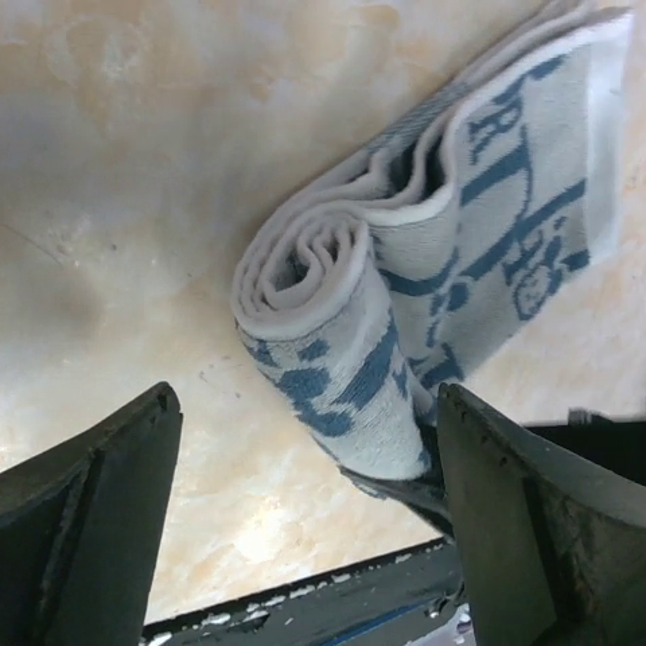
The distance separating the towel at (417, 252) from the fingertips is 6.5 centimeters.
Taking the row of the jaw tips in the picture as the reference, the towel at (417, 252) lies above it.
